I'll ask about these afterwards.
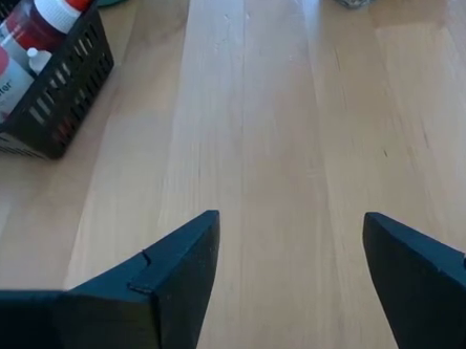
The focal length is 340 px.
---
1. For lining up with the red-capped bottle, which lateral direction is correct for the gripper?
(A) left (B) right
(A) left
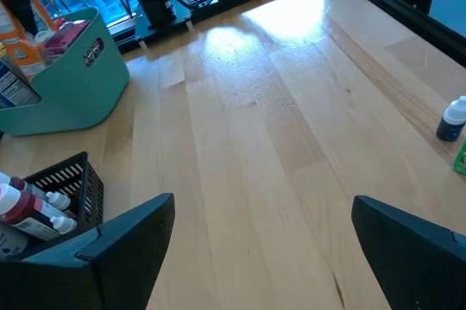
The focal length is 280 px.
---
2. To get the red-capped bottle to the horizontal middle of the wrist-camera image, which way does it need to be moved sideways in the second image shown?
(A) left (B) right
(B) right
